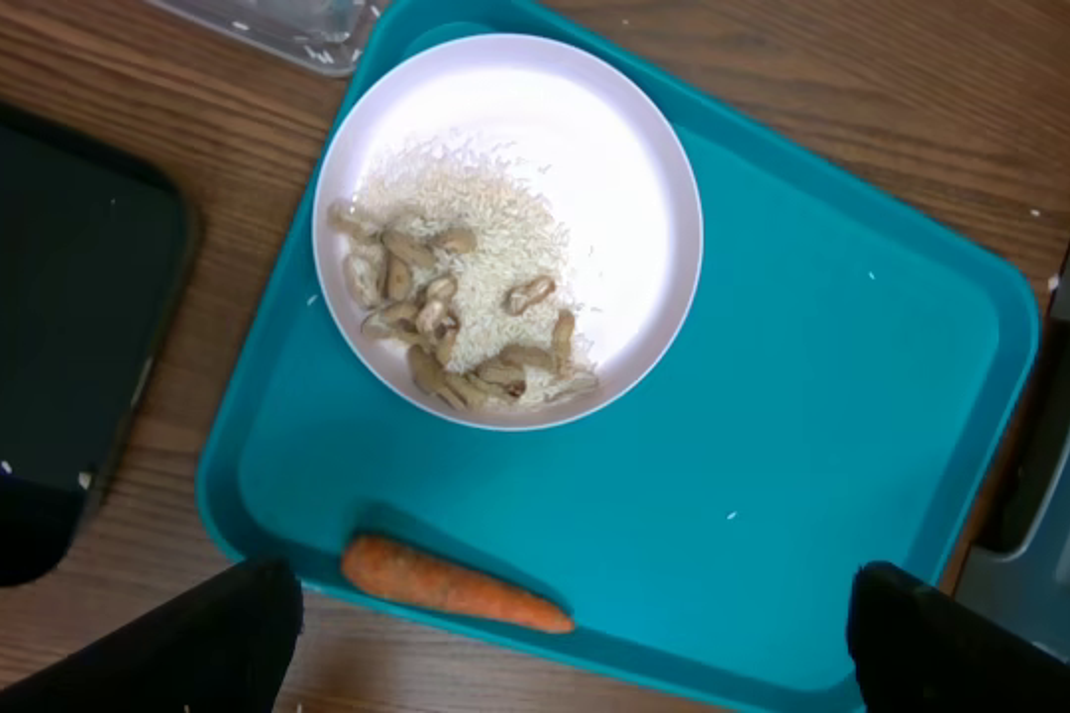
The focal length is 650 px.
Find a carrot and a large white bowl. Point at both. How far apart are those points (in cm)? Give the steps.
Carrot: pixel (391, 571), depth ≈ 30.8 cm
Large white bowl: pixel (520, 88), depth ≈ 30.9 cm
Gap across the image ≈ 24.0 cm
Depth gap = 30.9 - 30.8 = 0.1 cm
Distance = sqrt(gap across the image^2 + depth gap^2) = sqrt(24.0^2 + 0.1^2) = 24.0 cm
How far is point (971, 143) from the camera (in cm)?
37.9
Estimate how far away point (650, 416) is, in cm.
35.4
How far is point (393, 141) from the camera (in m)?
0.301
